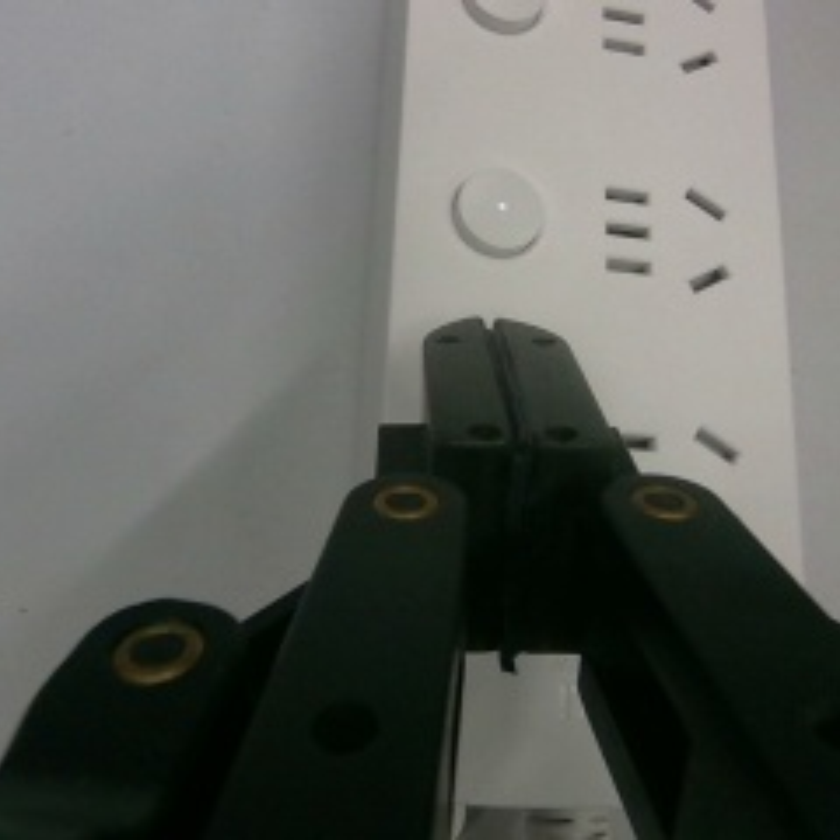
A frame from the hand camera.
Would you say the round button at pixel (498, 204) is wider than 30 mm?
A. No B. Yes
A.
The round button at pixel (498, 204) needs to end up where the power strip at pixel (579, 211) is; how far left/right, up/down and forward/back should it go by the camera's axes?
right: 14 mm, down: 0 mm and forward: 4 mm
